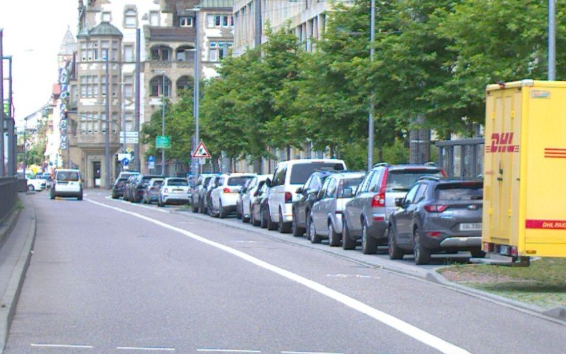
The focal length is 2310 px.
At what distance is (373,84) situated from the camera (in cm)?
7402

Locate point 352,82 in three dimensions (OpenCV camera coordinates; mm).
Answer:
(2243, -2983, 74066)

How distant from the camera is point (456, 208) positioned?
39.4 m

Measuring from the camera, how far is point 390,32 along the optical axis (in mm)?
64765

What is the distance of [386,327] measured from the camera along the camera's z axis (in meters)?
19.7

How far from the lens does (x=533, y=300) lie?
24067mm

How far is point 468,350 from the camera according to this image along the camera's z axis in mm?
17627

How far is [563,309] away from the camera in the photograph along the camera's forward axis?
2314 cm

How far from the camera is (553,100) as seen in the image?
101 ft

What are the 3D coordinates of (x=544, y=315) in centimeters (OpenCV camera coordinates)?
(250, 132, 2211)

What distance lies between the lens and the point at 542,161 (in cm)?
3060
